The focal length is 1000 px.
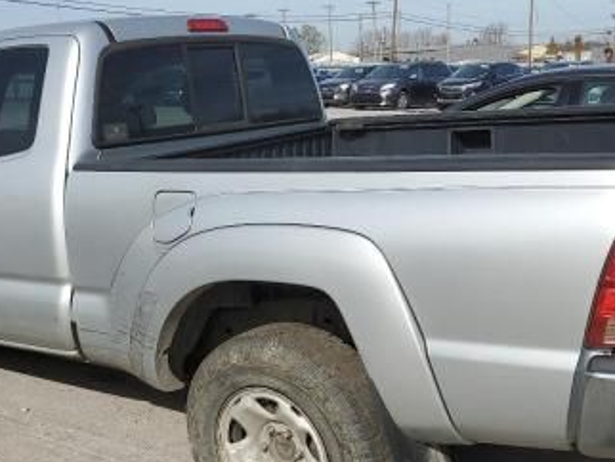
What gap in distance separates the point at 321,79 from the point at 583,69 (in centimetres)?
3383

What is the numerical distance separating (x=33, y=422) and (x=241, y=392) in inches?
69.2

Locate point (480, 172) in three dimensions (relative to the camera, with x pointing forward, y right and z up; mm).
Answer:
(2959, 501, 168)

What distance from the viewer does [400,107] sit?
116 feet

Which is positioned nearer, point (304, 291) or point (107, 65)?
point (304, 291)

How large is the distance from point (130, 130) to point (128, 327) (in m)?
0.96

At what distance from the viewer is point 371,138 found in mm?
5441

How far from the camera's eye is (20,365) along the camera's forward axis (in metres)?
5.79

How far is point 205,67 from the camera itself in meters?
4.89

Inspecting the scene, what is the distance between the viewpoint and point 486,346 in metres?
2.99

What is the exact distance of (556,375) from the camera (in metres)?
2.89

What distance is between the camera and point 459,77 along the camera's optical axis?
3608cm

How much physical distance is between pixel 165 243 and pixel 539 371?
148cm

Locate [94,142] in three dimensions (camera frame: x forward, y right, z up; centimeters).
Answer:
(422, -90, 38)

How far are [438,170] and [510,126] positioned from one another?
2.26m

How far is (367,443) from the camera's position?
3.33 m

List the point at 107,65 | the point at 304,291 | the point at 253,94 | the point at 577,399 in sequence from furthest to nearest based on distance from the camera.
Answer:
1. the point at 253,94
2. the point at 107,65
3. the point at 304,291
4. the point at 577,399

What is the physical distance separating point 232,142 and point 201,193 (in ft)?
3.90

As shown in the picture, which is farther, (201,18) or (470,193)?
(201,18)

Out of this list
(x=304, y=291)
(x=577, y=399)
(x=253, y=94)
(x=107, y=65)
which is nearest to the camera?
(x=577, y=399)

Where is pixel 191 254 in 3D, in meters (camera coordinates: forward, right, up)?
(3.58, -0.42, -0.09)

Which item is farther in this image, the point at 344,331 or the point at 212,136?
the point at 212,136

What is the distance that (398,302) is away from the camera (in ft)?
10.2
